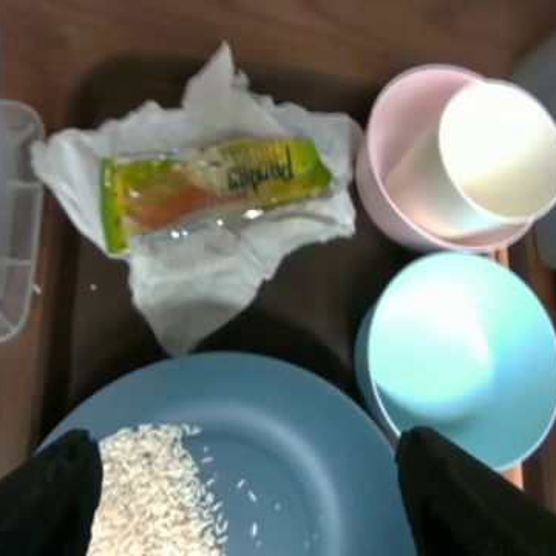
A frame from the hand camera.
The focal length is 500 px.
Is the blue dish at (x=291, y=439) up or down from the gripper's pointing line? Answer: down
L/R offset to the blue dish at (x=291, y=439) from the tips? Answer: right by 26mm
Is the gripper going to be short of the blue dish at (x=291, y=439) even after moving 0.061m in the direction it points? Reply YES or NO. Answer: YES
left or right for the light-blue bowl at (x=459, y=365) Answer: right
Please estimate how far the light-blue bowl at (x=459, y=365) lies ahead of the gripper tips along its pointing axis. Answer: 190mm
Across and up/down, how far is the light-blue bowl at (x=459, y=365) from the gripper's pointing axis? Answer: right by 136mm / down by 116mm
